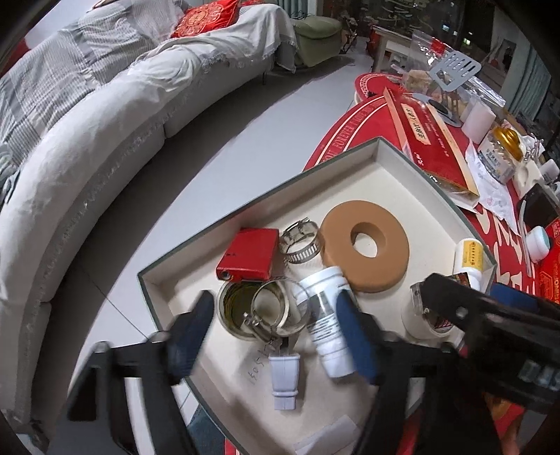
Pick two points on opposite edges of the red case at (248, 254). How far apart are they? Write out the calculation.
Actual size ≈ 3.5 cm
Opposite edges: (224, 254), (275, 256)
Apparent size = sqrt((275 - 224)^2 + (256 - 254)^2) = 51 px
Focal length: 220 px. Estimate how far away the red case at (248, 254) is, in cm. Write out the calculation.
Depth = focal length * actual size / apparent size = 220 * 3.5 / 51 = 15.1 cm
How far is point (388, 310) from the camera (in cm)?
15.6
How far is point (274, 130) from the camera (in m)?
0.936
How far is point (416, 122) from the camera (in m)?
0.262
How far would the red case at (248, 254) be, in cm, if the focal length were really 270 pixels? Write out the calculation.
Depth = focal length * actual size / apparent size = 270 * 3.5 / 51 = 18.5 cm
